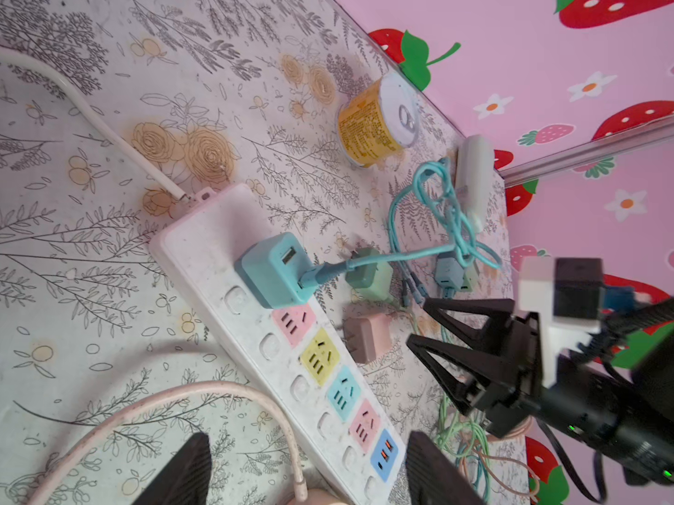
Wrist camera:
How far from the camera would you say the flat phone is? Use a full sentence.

The camera can't see the flat phone from here.

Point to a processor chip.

I can't see the processor chip here.

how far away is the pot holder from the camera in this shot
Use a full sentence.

This photo doesn't show any pot holder.

